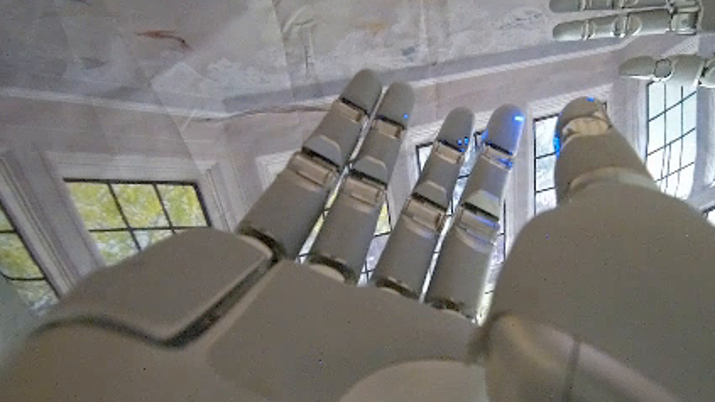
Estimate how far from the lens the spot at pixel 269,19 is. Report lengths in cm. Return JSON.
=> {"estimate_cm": 55.3}
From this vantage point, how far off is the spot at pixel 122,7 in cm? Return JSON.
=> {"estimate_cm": 52.0}
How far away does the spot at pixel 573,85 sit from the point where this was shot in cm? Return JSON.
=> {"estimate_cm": 65.0}
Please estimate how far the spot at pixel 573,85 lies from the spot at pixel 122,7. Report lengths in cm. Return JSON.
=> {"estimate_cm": 70.8}
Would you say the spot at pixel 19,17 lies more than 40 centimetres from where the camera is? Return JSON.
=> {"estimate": true}
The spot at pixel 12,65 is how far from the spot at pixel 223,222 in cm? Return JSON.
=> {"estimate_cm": 29.8}
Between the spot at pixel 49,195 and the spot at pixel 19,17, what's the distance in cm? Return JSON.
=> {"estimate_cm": 20.9}
